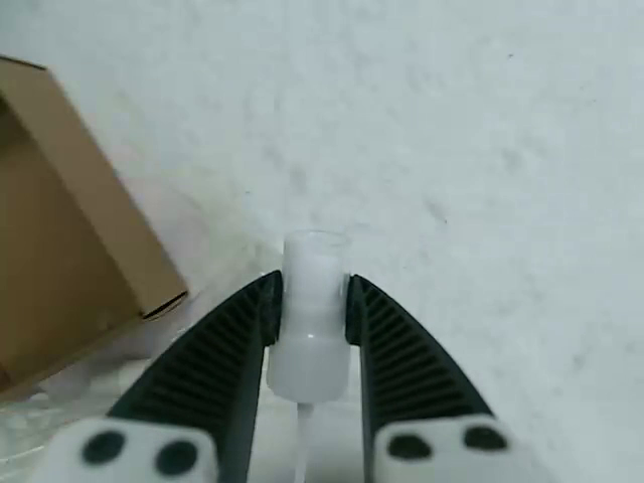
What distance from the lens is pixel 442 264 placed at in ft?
0.812

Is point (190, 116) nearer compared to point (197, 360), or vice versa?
point (197, 360)

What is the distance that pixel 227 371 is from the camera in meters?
0.098

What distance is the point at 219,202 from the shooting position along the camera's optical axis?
10.37 inches

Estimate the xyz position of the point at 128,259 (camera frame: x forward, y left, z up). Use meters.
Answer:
(0.242, 0.108, -0.009)

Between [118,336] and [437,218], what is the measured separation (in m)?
0.184

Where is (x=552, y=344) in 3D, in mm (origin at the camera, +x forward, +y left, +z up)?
(243, -118, -55)

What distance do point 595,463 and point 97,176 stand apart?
0.315 m

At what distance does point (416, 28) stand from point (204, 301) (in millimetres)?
193

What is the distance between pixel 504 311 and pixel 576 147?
0.299ft

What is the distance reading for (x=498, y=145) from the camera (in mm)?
234

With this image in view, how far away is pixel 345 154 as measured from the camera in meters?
0.248

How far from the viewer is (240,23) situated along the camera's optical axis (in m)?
0.246

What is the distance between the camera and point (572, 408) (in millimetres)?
245

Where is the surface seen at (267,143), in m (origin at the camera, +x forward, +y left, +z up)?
(0.254, 0.036, 0.055)

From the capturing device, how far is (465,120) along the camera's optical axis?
235 millimetres

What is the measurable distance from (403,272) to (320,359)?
0.124 metres

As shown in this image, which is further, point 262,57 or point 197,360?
point 262,57

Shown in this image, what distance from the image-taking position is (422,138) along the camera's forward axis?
240mm

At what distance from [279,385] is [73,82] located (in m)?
0.232

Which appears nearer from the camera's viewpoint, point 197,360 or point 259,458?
point 197,360
